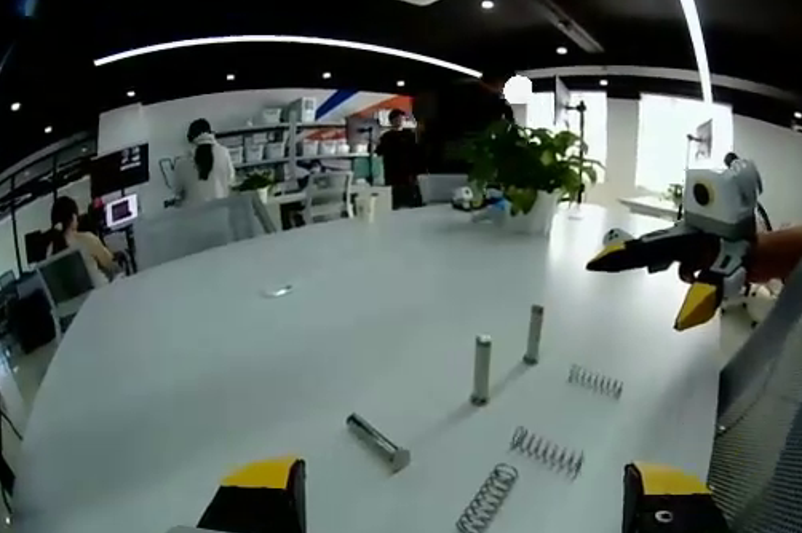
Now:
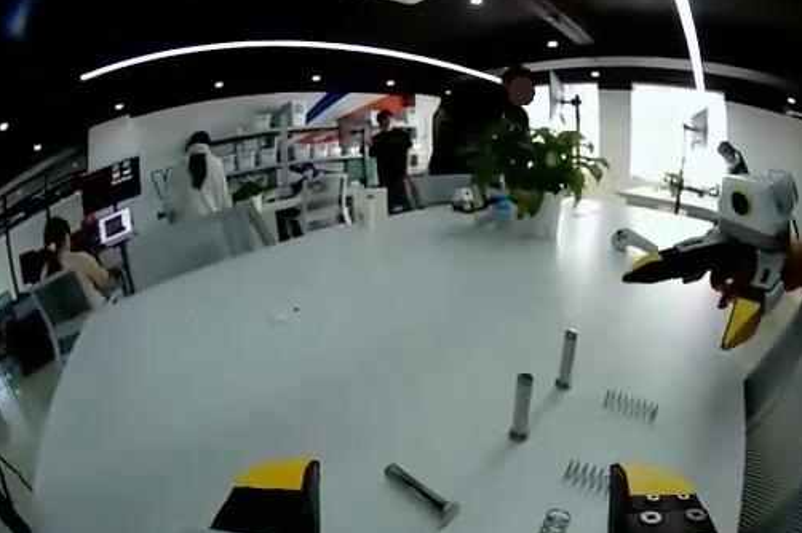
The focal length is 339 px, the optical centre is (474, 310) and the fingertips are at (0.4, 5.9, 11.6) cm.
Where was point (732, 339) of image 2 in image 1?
[685, 319]
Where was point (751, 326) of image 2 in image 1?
[708, 308]
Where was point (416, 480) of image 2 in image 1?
[374, 429]
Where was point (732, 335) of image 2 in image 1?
[685, 316]
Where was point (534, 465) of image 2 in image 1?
[491, 427]
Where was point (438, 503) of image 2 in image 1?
[391, 450]
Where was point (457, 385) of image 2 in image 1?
[429, 355]
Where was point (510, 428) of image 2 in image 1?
[471, 393]
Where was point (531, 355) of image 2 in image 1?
[504, 334]
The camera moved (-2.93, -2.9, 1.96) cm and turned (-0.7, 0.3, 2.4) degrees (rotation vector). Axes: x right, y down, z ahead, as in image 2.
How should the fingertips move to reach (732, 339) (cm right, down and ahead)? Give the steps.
In image 1: (685, 319)
Lens distortion: too large to triangulate
Depth ~ 20.0 cm
Right of the camera ~ 19.5 cm
Down from the camera ~ 2.1 cm
Offset = (right, down, depth) - fingertips = (19.5, 2.1, 20.0) - (0.4, 5.9, 11.6) = (19.1, -3.8, 8.4) cm
Would closing now pinch that exact spot? no
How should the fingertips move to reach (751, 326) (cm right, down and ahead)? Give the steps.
In image 1: (708, 308)
Lens distortion: too large to triangulate
Depth ~ 20.0 cm
Right of the camera ~ 21.8 cm
Down from the camera ~ 1.2 cm
Offset = (right, down, depth) - fingertips = (21.8, 1.2, 20.0) - (0.4, 5.9, 11.6) = (21.4, -4.7, 8.4) cm
Would closing now pinch that exact spot? no
